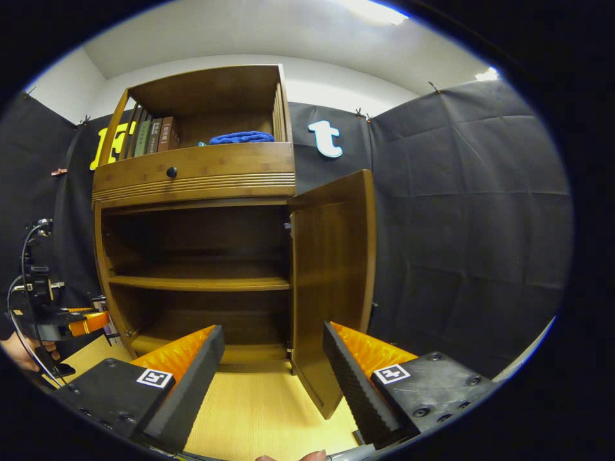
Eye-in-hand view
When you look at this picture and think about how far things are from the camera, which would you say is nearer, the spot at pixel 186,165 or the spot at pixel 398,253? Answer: spot at pixel 186,165
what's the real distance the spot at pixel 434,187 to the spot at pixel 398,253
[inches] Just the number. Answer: 6.8
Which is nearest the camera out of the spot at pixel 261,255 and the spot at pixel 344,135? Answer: spot at pixel 261,255
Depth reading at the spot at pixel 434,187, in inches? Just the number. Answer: 13.0
